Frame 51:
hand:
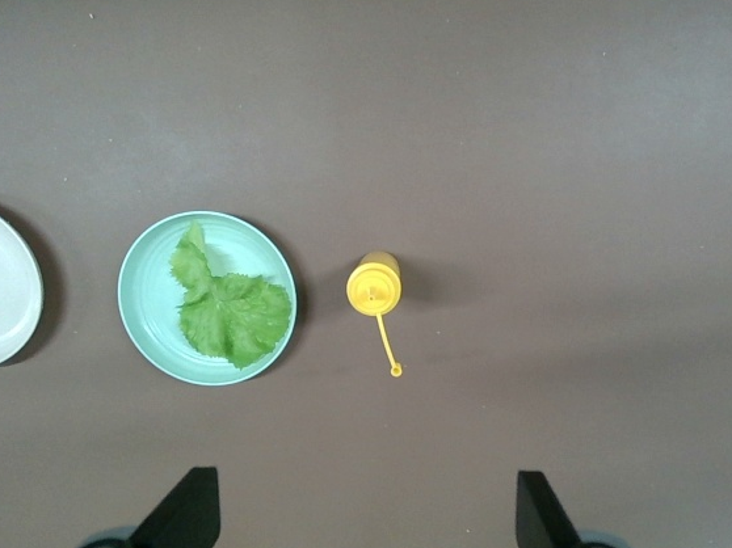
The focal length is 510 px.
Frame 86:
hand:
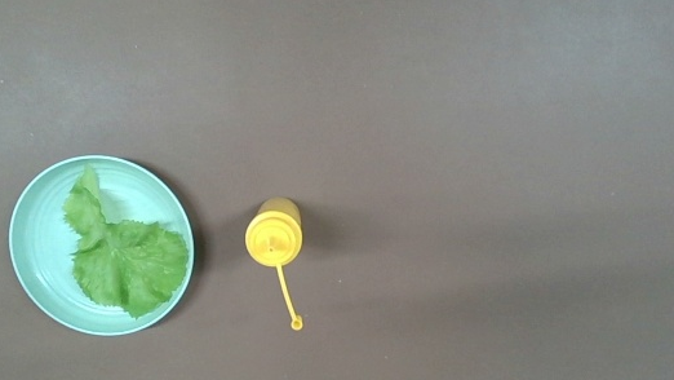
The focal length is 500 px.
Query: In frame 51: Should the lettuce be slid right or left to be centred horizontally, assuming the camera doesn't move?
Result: Right
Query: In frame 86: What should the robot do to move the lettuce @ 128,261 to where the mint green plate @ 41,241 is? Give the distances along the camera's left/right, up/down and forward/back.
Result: 97 mm left / 23 mm up / 1 mm forward
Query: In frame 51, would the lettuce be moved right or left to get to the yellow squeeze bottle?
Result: Right
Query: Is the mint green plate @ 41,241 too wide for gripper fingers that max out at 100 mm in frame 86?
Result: Yes
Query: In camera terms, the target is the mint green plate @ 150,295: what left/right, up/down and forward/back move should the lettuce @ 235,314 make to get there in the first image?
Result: 99 mm left / 22 mm up / 2 mm forward
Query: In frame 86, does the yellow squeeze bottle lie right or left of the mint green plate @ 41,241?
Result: Right
